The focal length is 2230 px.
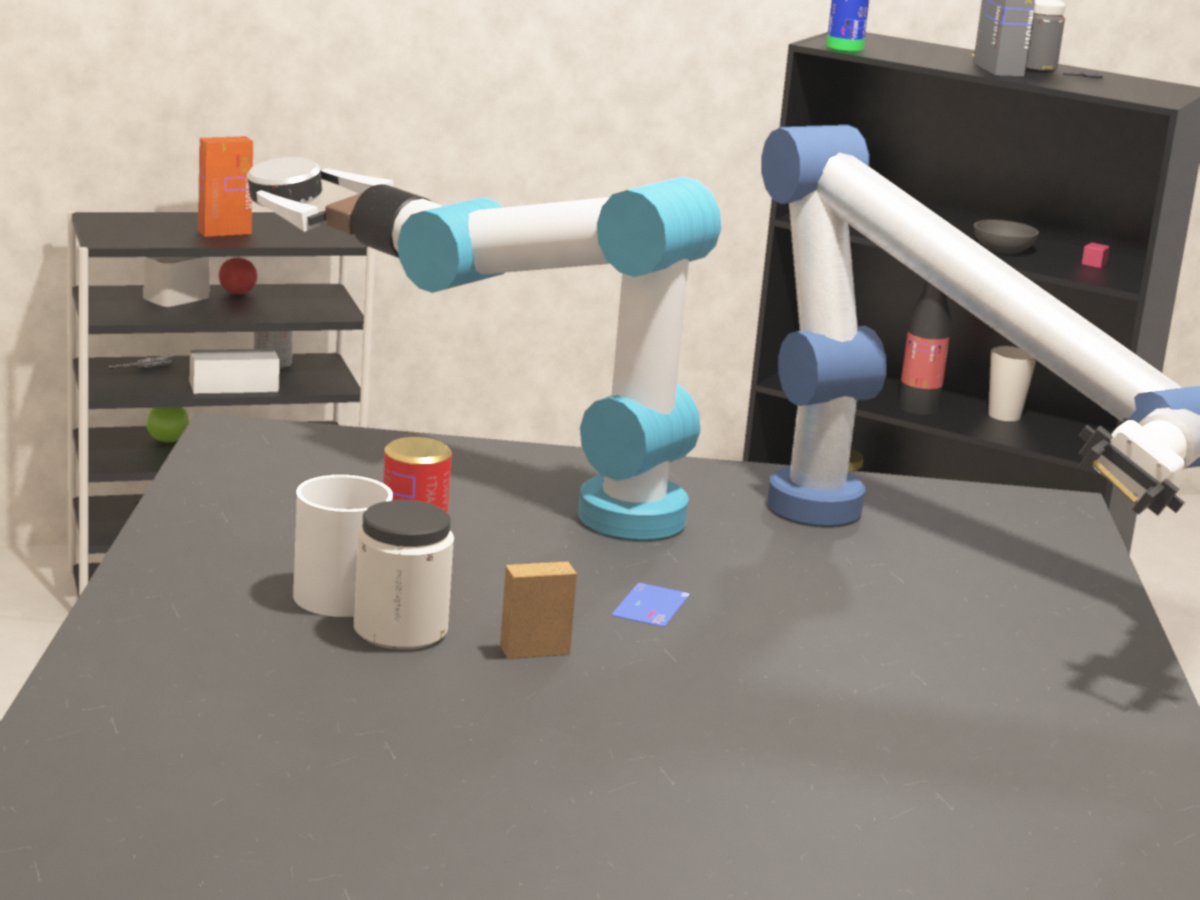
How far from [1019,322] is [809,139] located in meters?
0.308

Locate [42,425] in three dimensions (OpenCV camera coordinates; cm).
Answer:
(-109.1, -4.8, 436.0)

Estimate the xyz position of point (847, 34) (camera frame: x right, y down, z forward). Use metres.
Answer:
(0.347, -0.583, 3.126)

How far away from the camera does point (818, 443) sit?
7.903 ft

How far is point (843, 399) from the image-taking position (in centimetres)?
239.3

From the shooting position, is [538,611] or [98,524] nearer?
[538,611]

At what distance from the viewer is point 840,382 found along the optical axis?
237.2 centimetres

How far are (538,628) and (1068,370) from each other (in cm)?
60.0

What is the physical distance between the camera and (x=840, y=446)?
2414mm

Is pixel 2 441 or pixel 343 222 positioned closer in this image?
pixel 343 222

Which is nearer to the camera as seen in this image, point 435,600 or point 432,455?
point 435,600

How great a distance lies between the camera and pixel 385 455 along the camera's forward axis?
2.198 metres

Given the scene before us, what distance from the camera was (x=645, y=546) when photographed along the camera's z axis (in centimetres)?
233.1

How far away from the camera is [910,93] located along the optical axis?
328.3cm

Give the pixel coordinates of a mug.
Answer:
(331, 540)

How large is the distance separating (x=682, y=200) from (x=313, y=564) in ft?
1.725

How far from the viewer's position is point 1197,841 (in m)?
1.840

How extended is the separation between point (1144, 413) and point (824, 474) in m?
0.388
